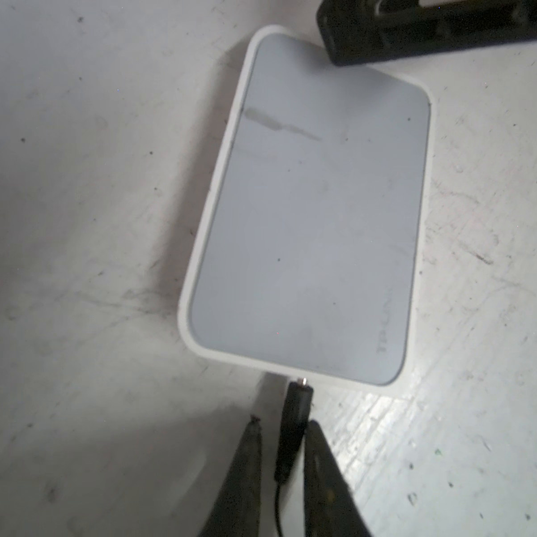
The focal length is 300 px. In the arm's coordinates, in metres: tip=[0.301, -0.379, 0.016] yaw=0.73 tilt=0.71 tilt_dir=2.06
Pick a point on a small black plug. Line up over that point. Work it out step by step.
Small black plug: at (295, 418)
Where the gripper would land: (277, 436)
Offset right in the image ~ 0.005 m
Offset up in the image ~ 0.006 m
Image right, in the arm's axes = (cos(yaw), sin(yaw)) = (cos(0.73), sin(0.73)) = (0.745, 0.667)
Image up, in the arm's axes = (-sin(yaw), cos(yaw)) = (-0.667, 0.745)
Move = offset right * image right + offset up * image up = 0.005 * (0.745, 0.667) + 0.006 * (-0.667, 0.745) = (0.000, 0.008) m
New position = tip + move = (0.301, -0.379) + (0.000, 0.008) = (0.301, -0.371) m
Distance to move = sqrt(0.000**2 + 0.008**2) = 0.008 m
Lined up already (within 0.02 m)? 0.008 < 0.02, so yes
